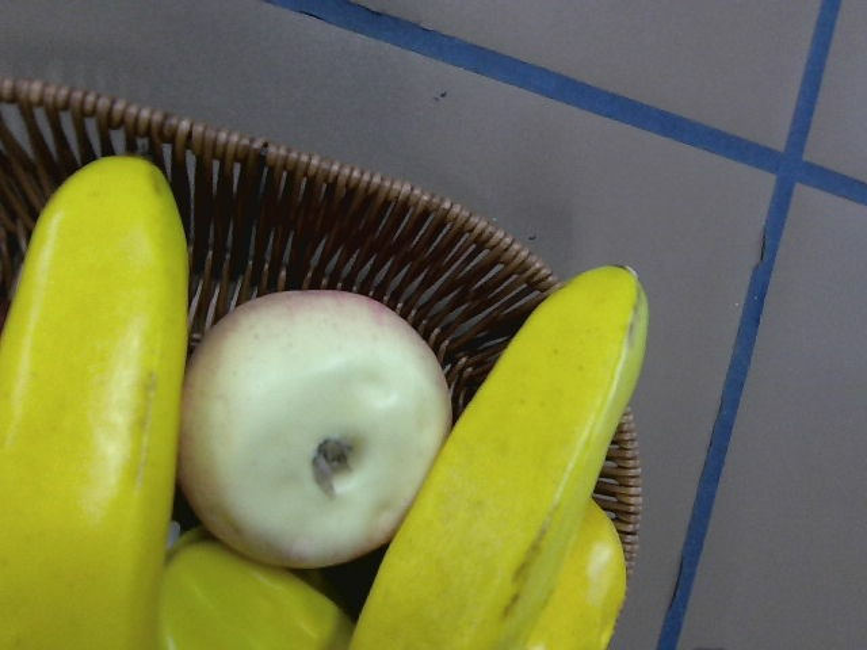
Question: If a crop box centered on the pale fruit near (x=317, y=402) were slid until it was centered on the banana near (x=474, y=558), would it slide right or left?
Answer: right

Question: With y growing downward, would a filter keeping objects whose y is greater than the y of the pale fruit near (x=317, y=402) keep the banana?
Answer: yes

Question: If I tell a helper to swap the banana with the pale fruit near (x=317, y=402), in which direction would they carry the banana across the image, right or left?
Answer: left

